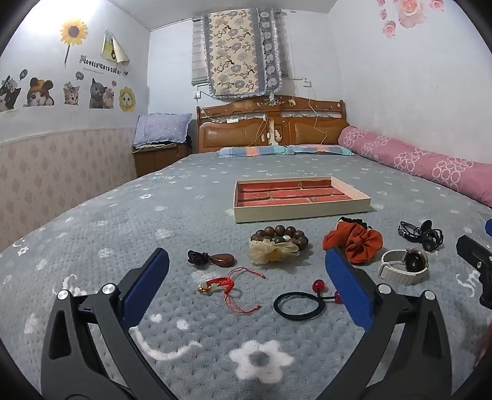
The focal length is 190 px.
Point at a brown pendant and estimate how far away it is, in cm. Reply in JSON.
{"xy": [224, 260], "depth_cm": 26.3}
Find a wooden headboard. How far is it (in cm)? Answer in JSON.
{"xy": [292, 118], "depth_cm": 199.5}
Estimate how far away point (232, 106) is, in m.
2.050
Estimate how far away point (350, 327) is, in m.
0.131
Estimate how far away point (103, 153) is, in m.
1.392
